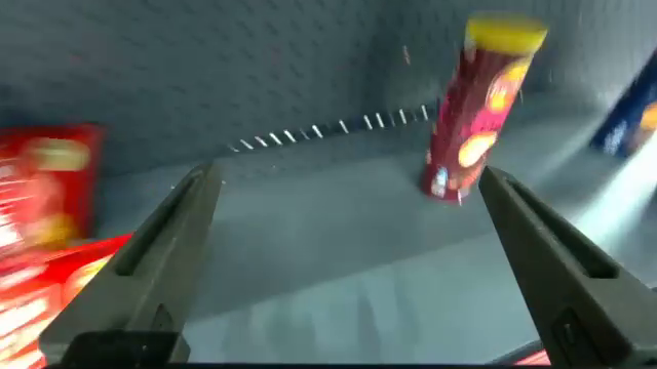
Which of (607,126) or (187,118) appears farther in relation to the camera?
(607,126)

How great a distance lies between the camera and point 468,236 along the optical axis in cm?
38.7

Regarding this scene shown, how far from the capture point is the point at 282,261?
13.70 inches

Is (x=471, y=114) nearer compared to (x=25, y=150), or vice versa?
(x=25, y=150)

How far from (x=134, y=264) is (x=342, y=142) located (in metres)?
0.382

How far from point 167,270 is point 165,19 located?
0.907 feet

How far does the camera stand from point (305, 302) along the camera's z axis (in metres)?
0.319

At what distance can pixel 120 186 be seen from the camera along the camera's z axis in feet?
1.201

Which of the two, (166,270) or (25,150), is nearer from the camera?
(166,270)

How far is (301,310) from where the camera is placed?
0.314 meters

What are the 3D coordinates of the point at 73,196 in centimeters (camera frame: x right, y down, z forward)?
(-21.8, 0.4, 28.8)

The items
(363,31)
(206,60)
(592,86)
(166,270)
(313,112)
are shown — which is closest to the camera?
(166,270)

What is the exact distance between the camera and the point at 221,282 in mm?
328

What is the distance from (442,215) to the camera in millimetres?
406

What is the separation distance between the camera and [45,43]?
0.865 ft

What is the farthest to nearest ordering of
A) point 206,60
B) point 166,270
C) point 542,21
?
point 542,21
point 206,60
point 166,270

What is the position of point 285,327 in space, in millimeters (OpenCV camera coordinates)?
(-38, 121, 301)

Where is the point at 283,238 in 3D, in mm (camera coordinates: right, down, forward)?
(-48, 51, 369)

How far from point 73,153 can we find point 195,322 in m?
0.181

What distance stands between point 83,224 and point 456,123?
1.219ft

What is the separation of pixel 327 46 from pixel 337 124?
10.3cm

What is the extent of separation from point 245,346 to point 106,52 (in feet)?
0.904

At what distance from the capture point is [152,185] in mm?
379
